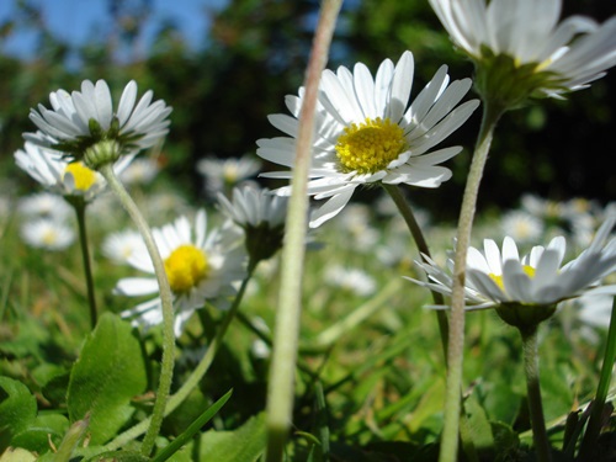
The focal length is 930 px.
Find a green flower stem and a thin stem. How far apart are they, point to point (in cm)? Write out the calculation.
Green flower stem: at (163, 301), depth ≈ 14.9 cm
Thin stem: at (192, 376), depth ≈ 16.2 cm
Gap across the image ≈ 1.4 cm
Depth gap = 16.2 - 14.9 = 1.3 cm
Distance = sqrt(gap across the image^2 + depth gap^2) = sqrt(1.4^2 + 1.3^2) = 1.9 cm
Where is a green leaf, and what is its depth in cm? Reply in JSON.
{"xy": [106, 378], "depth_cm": 16.3}
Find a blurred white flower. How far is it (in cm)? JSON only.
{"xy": [99, 120], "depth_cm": 15.8}
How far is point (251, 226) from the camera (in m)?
0.192
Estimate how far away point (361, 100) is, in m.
0.167
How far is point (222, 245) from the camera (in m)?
0.206
